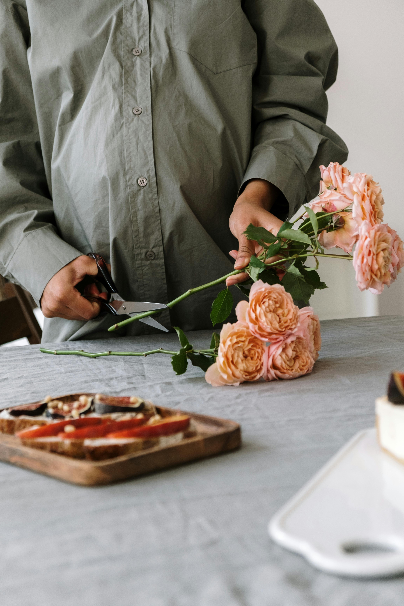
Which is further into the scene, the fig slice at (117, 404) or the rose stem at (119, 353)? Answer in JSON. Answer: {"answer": "rose stem"}
